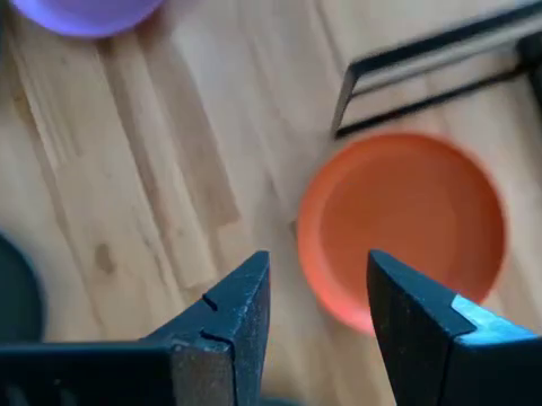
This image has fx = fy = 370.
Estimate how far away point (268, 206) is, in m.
0.379
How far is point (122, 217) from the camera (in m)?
0.385
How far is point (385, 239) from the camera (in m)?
0.370
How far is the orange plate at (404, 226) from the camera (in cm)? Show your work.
True span ≈ 19.7 cm
Opposite edges: (299, 258), (498, 196)
Span in pixels = √((498 - 299)² + (258 - 196)²) = 208 px
Depth = focal length × true span / span in pixels = 370 × 19.7 / 208 = 35.0 cm
